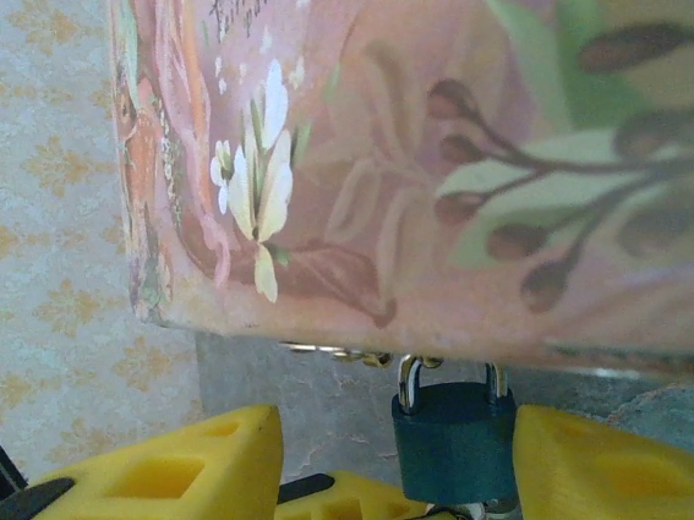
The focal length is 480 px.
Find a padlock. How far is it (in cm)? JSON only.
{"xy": [453, 426], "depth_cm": 9.5}
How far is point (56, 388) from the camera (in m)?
0.47
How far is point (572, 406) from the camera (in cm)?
12.8
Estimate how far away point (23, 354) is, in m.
0.46
